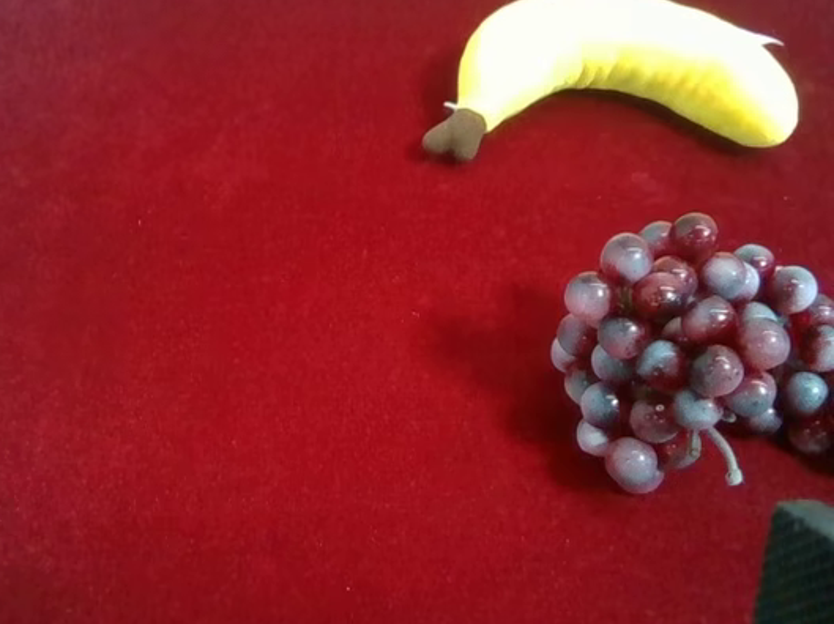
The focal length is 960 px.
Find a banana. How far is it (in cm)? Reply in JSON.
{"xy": [629, 55], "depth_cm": 48.6}
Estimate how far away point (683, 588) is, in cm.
36.7
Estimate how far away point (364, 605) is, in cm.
36.1
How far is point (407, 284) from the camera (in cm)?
44.4
